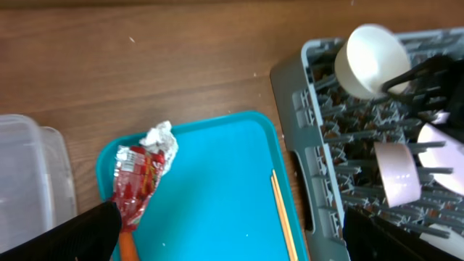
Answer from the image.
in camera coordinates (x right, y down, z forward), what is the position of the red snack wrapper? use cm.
[-13.9, 5.5, 35.0]
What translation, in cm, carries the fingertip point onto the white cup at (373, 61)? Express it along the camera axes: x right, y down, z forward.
[23.1, -14.9, 29.0]
